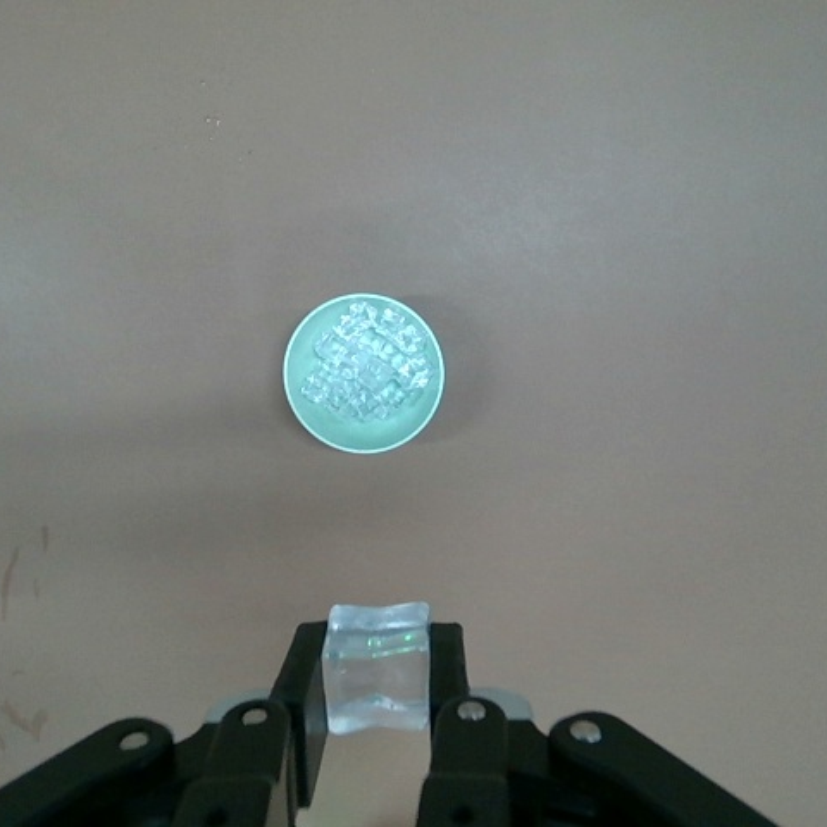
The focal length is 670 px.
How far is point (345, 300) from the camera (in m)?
0.555
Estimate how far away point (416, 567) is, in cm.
64.1
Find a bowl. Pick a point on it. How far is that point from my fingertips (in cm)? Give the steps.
Where the fingertips would meet: pixel (378, 658), depth ≈ 16.4 cm
Bowl: pixel (300, 404), depth ≈ 57.4 cm
Forward = object depth - fingertip depth = 57.4 - 16.4 = 41.0 cm
Right of the fingertips ≈ -9.4 cm
Down from the fingertips ≈ -7.0 cm
Total distance = sqrt(forward^2 + right^2 + down^2) = sqrt(41.0^2 + (-9.4)^2 + (-7.0)^2) = 42.6 cm
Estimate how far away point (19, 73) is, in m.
0.564
